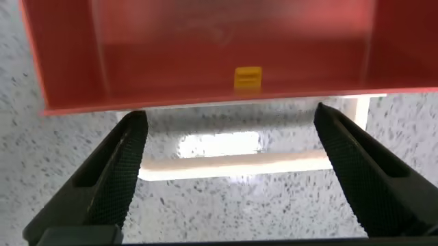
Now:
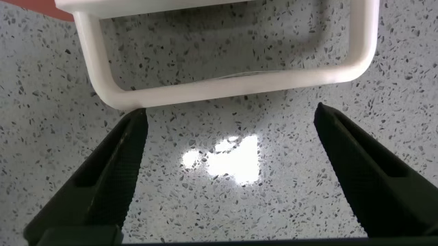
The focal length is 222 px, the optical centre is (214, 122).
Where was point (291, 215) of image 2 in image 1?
[284, 215]
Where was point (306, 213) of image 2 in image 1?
[300, 213]
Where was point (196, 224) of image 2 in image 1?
[190, 224]
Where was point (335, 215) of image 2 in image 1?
[327, 217]
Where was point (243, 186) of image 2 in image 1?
[239, 187]
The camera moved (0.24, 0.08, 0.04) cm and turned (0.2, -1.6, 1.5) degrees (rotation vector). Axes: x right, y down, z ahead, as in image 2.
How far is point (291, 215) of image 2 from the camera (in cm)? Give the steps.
Match in image 1: (284, 215)
Lens distortion: small
With the camera's turn undone = (284, 215) rotated by (-0.2, 1.6, -1.5) degrees = (293, 215)
Shift in x = 293 - 291 = 2 px, too small to triangulate
Depth by eye ≈ 18.8 cm
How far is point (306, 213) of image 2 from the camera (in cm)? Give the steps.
Match in image 1: (300, 213)
Lens distortion: small
With the camera's turn undone = (300, 213) rotated by (-0.2, 1.6, -1.5) degrees = (310, 213)
Shift in x = 310 - 306 = 4 px, too small to triangulate
Depth by eye ≈ 18.8 cm
